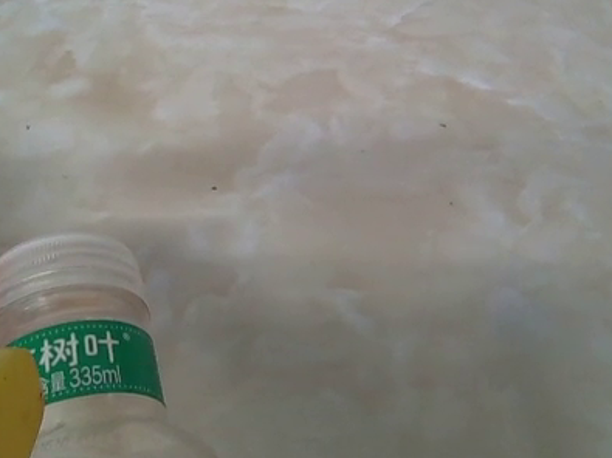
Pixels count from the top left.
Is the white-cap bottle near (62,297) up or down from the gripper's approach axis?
down
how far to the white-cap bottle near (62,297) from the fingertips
roughly 3.4 in
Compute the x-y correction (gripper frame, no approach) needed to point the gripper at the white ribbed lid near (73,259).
left by 2.7 in / down by 0.8 in
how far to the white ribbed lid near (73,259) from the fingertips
roughly 3.6 in
